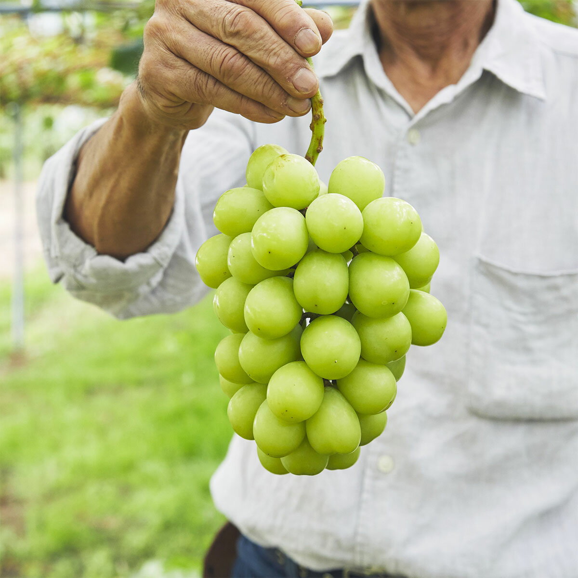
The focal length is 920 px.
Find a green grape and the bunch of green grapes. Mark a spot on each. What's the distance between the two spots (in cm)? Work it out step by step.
Green grape: at (377, 285), depth ≈ 44.7 cm
Bunch of green grapes: at (317, 306), depth ≈ 44.9 cm
Gap in the image plane ≈ 3.1 cm
Depth gap = 44.9 - 44.7 = 0.2 cm
Distance = √(gap in the image plane² + depth gap²) = √(3.1² + 0.2²) = 3.1 cm
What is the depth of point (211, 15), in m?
0.472
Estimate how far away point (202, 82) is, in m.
0.486
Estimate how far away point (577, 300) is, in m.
0.657
